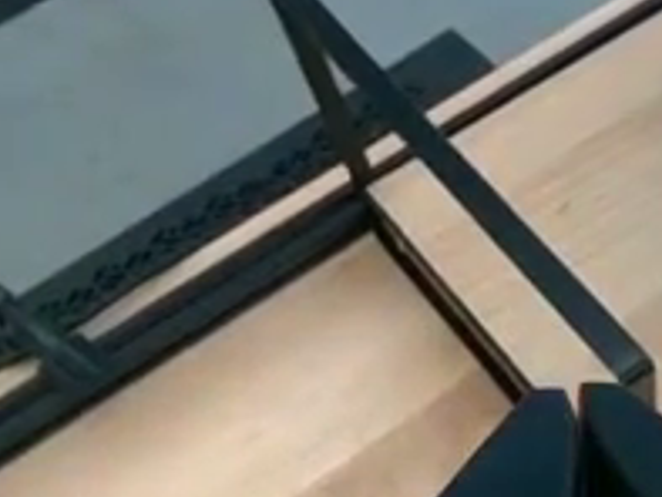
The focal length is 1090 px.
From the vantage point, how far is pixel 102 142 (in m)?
1.820

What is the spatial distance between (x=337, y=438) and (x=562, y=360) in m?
0.110

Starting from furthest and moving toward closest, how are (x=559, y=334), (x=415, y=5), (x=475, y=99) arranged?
1. (x=415, y=5)
2. (x=475, y=99)
3. (x=559, y=334)

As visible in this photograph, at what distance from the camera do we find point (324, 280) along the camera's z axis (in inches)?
20.99

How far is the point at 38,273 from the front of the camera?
1.693 m

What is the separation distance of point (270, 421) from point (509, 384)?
10.8 cm

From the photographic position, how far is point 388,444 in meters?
0.480

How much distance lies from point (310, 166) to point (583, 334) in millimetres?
582

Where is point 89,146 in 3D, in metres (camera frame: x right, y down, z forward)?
(-0.384, -0.166, 1.822)

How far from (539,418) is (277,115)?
170.5cm

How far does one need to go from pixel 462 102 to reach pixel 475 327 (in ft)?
0.526

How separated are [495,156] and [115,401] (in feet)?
0.687

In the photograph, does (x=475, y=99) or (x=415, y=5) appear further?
(x=415, y=5)

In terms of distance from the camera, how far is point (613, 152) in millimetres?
492

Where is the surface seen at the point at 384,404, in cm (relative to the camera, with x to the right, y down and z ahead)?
(2.5, 7.0, 49.1)

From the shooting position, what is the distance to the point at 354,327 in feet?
1.691

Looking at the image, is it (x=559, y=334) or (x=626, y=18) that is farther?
(x=626, y=18)

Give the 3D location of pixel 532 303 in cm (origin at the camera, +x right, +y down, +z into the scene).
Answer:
(8.6, 2.3, 45.6)

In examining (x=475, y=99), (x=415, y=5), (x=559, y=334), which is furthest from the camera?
(x=415, y=5)

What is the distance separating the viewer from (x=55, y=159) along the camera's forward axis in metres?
1.821

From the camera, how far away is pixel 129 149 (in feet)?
5.904

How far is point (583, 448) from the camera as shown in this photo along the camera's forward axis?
88 millimetres
